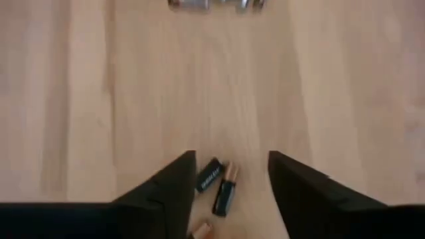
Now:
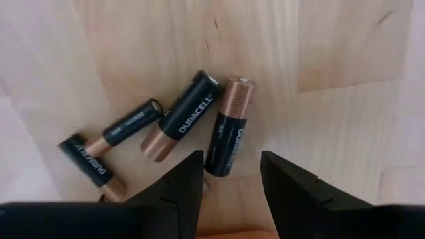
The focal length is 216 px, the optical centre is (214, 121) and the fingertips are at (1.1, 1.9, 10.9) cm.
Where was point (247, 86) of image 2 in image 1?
[237, 164]
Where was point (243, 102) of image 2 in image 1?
[234, 173]
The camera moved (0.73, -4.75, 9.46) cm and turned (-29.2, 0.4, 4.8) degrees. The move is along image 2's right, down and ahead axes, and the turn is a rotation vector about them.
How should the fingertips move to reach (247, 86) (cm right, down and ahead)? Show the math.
Same point in image 1: (237, 164)
Lens distortion: small
With the camera's turn undone = (237, 164) rotated by (29.2, -0.4, -4.8) degrees = (235, 49)
Shift in y = 49 - 86 = -37 px
Pixels from centre = 49 - 121 = -72 px
Depth = (focal length × move down - pixels from centre × move ahead) / shift = (216 × (-4.75) - (-72) × 9.46) / (-37) = (-1026 - (-681.12)) / (-37) = -344.88 / (-37) = 9.3 cm
Right of the camera = (x - centre x) × depth / focal length = (247 - 214) × 9.3 / 216 = 1.4 cm
Down from the camera = (y - centre y) × depth / focal length = (86 - 121) × 9.3 / 216 = -1.5 cm
From the fingertips = (right, down, depth) - fingertips = (1.4, -1.5, 9.3) - (1.1, 1.9, 10.9) = (0.3, -3.4, -1.6) cm
Between the fingers? no
